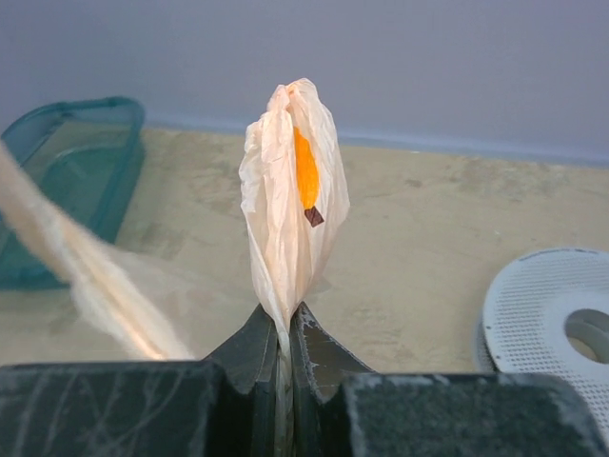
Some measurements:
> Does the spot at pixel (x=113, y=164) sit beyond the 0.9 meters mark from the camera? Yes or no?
no
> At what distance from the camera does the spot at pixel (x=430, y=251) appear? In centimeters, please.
54.4 centimeters.
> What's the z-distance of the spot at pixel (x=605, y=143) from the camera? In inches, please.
Roughly 23.8 inches from the viewpoint.
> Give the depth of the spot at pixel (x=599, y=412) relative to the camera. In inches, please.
Maybe 13.7 inches.
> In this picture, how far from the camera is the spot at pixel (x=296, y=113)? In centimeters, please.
14.1 centimeters.
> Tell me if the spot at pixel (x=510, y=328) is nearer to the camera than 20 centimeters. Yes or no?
no
